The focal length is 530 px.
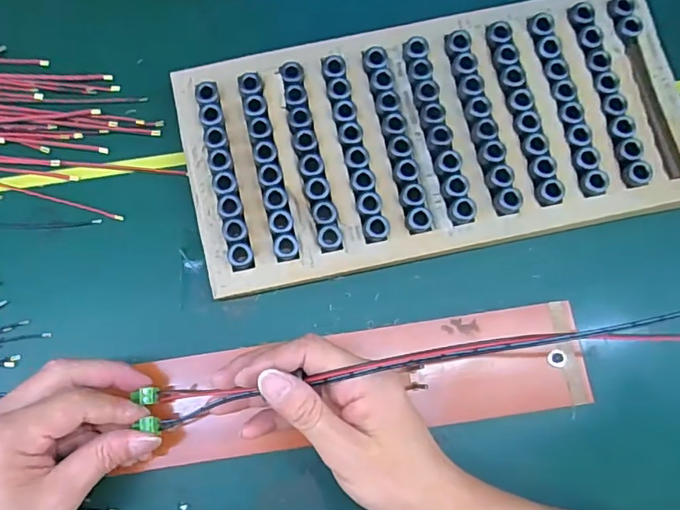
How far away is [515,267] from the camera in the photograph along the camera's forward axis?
398 mm

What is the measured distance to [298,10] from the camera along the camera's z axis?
0.431 m

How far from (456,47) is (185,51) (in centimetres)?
20.6

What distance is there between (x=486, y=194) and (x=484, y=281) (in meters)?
0.062

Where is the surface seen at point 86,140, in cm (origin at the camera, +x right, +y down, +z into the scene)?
(-19.3, -8.7, 39.0)

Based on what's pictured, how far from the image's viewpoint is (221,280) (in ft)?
1.166

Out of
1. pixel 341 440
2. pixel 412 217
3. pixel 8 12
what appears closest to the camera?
pixel 341 440

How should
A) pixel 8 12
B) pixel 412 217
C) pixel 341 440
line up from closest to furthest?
1. pixel 341 440
2. pixel 412 217
3. pixel 8 12

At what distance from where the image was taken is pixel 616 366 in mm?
381

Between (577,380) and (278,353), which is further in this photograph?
(577,380)

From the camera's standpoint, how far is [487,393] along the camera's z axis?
1.210ft

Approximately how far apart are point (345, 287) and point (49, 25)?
315 millimetres

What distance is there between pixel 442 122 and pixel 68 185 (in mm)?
279

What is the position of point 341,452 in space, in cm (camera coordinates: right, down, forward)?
(0.0, 10.7, 27.9)

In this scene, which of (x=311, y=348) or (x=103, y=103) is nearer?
(x=311, y=348)

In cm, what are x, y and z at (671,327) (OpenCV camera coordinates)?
(24.0, 5.5, 40.9)

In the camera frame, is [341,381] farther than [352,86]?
No

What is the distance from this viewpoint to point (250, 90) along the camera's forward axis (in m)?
0.381

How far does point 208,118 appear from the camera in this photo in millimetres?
374

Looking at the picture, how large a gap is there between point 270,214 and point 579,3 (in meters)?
0.273

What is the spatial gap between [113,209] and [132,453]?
18.1 cm

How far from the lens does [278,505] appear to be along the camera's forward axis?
0.342 meters

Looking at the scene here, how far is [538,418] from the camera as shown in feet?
1.236
